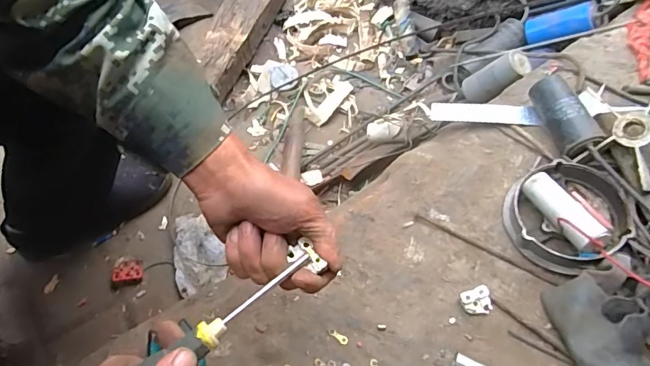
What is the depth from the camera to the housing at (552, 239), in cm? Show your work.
Edge pixels: (502, 218), (632, 218)
Actual span parallel to the image plane: about 15.3 cm
Apparent span = 632 - 502 = 130 px
Focal length: about 460 px
Depth = focal length * actual span / apparent span = 460 * 15.3 / 130 = 54.1 cm
